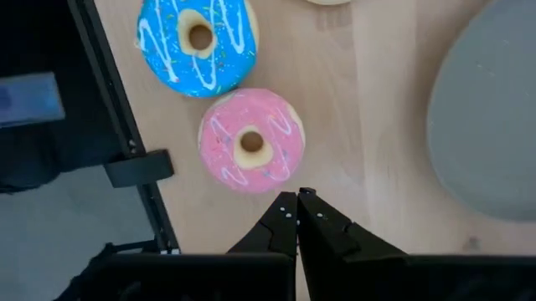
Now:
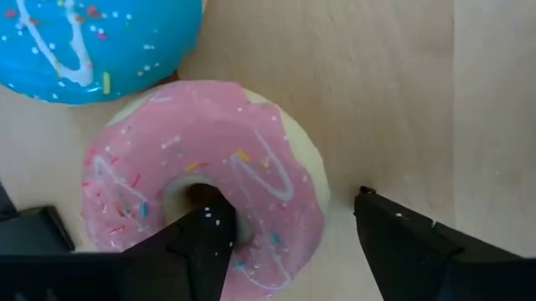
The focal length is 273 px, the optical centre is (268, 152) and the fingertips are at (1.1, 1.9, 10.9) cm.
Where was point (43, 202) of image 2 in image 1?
[162, 148]
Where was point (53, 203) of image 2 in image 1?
[166, 148]
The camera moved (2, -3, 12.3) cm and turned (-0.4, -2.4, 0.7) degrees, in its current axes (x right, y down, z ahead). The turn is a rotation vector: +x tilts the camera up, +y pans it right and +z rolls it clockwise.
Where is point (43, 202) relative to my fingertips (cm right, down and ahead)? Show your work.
Same point in image 1: (162, 148)
Lens distortion: small
Without the rotation = (162, 148) rotated by (0.4, 2.4, -0.7) degrees = (175, 147)
Disparity in x = 175 - 43 = 132 px
Pixels from centre = 175 - 268 = -93 px
Depth = (focal length · move right - pixels from centre · move ahead) / disparity = (273 · 2 - (-93) · 12.3) / 132 = (546 - (-1143.9)) / 132 = 1689.9 / 132 = 12.8 cm
Right of the camera ≈ -10.7 cm
Down from the camera ≈ 2.4 cm
From the fingertips = (right, down, depth) - fingertips = (-10.7, 2.4, 12.8) - (1.1, 1.9, 10.9) = (-11.8, 0.5, 1.9) cm
Between the fingers? no
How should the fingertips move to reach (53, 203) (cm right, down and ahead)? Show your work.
Same point in image 1: (166, 148)
Lens distortion: small
Without the rotation = (166, 148) rotated by (0.4, 2.4, -0.7) degrees = (179, 147)
Disparity in x = 179 - 53 = 126 px
Pixels from centre = 179 - 268 = -89 px
Depth = (focal length · move right - pixels from centre · move ahead) / disparity = (273 · 2 - (-89) · 12.3) / 126 = (546 - (-1094.7)) / 126 = 1640.7 / 126 = 13.0 cm
Right of the camera ≈ -10.4 cm
Down from the camera ≈ 2.5 cm
From the fingertips = (right, down, depth) - fingertips = (-10.4, 2.5, 13.0) - (1.1, 1.9, 10.9) = (-11.5, 0.6, 2.1) cm
Between the fingers? no
